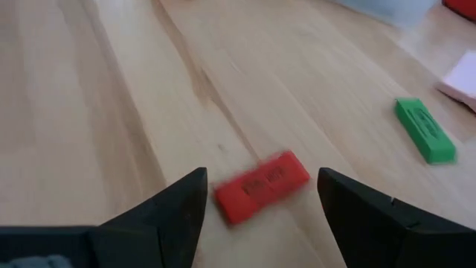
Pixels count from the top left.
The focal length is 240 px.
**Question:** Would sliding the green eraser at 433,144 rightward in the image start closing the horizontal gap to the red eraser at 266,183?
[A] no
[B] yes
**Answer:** A

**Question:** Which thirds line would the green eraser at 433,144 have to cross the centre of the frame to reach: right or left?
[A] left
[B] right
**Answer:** A

